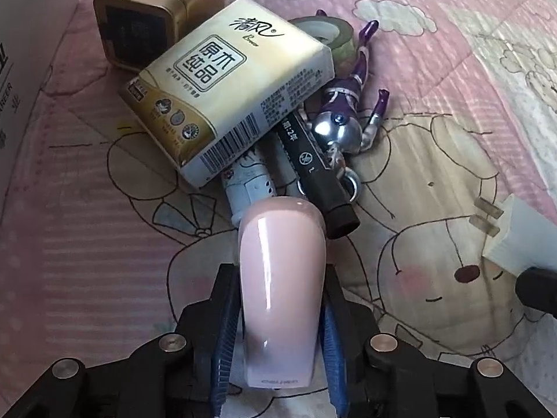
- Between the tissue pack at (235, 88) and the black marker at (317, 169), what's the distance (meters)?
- 0.042 m
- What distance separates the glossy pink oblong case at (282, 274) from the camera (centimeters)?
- 9.1 cm
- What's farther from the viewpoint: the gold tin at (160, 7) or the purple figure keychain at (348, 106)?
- The purple figure keychain
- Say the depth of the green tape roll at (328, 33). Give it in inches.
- 7.0 in
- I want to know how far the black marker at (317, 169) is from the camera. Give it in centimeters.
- 13.4 cm
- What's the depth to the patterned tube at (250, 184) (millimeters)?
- 138 mm
